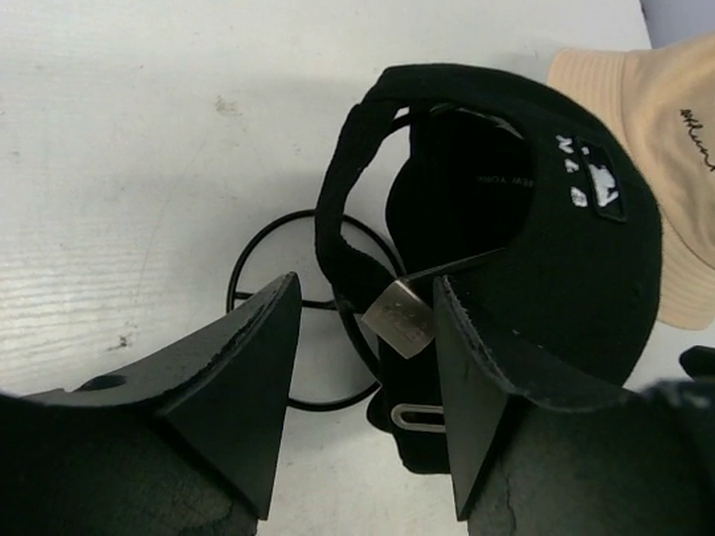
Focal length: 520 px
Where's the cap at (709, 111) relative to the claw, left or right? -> The lateral correction needed for the cap at (709, 111) is to the right.
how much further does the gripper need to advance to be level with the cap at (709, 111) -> To be level with the cap at (709, 111), the gripper must still advance 21.5 cm.
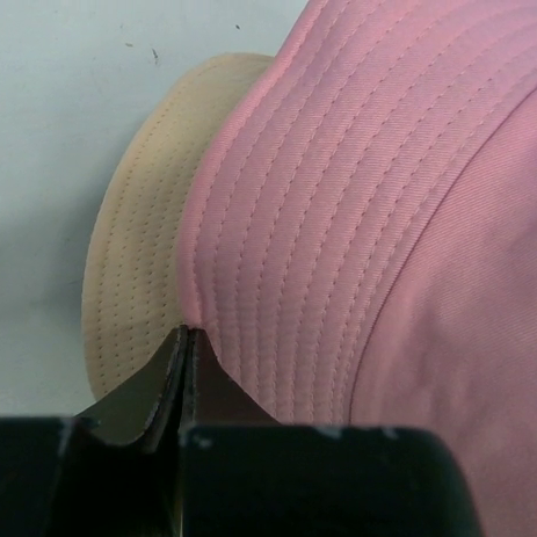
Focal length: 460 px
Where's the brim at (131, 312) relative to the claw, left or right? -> The lateral correction needed for the brim at (131, 312) is to the left.
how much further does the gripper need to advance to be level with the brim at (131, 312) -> To be level with the brim at (131, 312), the gripper must still advance 1.3 cm.
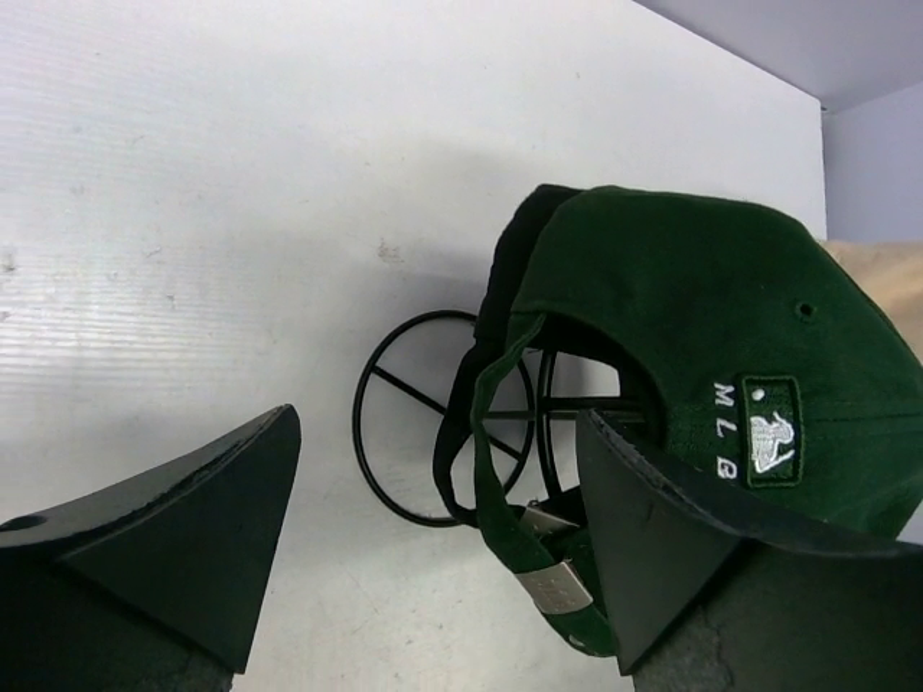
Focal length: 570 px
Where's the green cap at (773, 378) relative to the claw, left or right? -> The lateral correction needed for the green cap at (773, 378) is to the right.
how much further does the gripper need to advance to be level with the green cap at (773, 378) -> To be level with the green cap at (773, 378), the gripper must still advance 1.4 cm.
